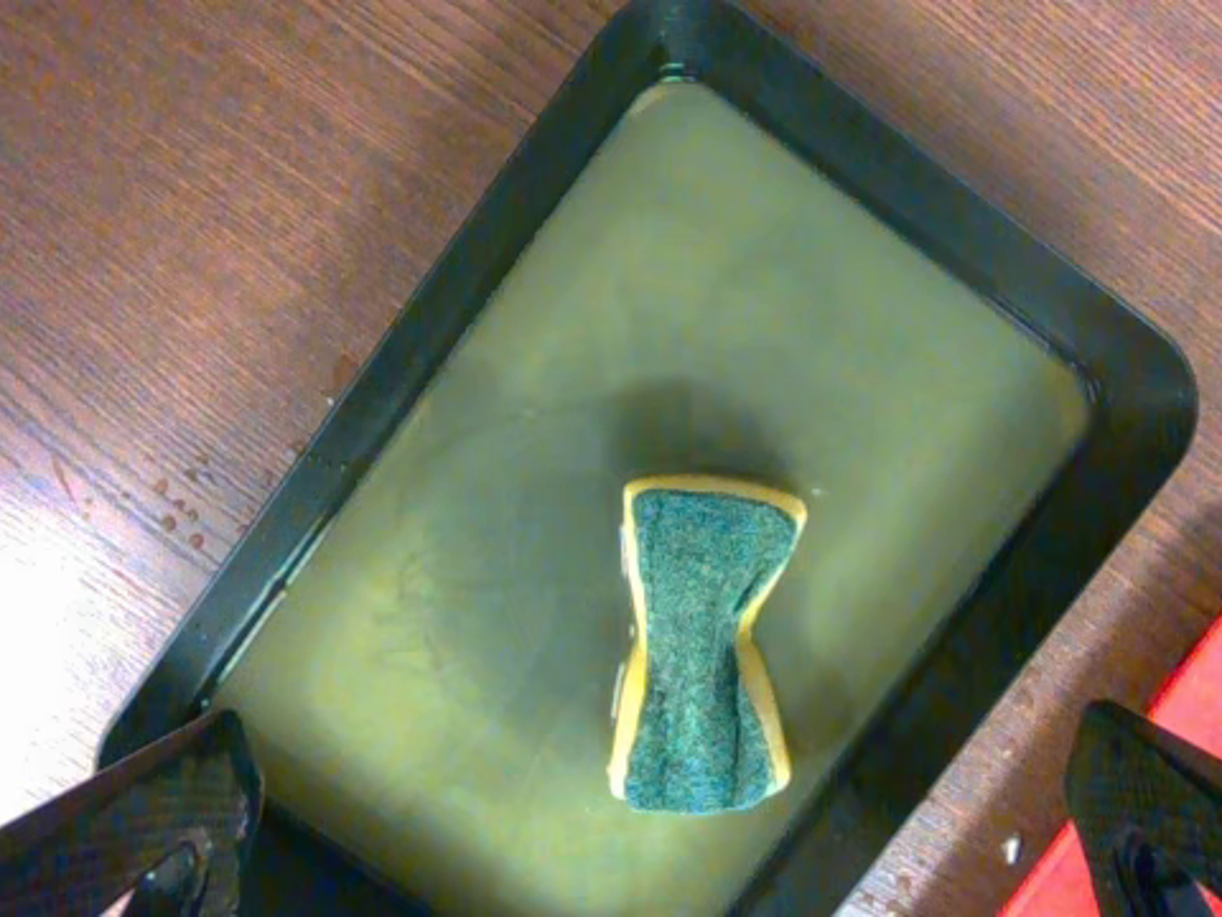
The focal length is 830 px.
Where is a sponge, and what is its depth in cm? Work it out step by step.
Pixel: (709, 635)
Edges: (696, 815), (717, 476)
Size in pixels = √((717 - 696)² + (815 - 476)²) = 340 px
Real size ≈ 9.4 cm
Distance = focal length · real size / size in pixels = 830 · 9.4 / 340 = 22.9 cm
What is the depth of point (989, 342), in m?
0.253
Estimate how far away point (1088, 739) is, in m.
0.092
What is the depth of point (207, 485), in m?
0.251
